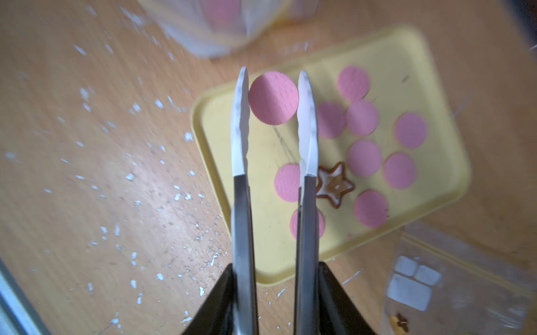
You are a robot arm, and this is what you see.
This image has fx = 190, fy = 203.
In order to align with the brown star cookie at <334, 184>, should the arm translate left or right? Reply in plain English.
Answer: right
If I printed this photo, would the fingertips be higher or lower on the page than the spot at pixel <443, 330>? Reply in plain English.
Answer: The fingertips are higher in the photo.
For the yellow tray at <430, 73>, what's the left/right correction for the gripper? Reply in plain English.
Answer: About 8.2 inches to the right, I think.
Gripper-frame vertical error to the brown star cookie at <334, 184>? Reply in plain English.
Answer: The gripper should go 1.1 inches down.
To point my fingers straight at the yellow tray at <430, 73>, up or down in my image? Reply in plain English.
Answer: Up, in its own frame.
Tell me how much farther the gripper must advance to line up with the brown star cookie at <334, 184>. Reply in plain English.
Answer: Estimated 4.9 inches.
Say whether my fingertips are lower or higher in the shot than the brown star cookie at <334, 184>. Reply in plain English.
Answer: In the shot, the fingertips appear lower than the brown star cookie at <334, 184>.
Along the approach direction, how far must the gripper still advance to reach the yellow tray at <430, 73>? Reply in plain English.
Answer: Something like 8.4 inches.
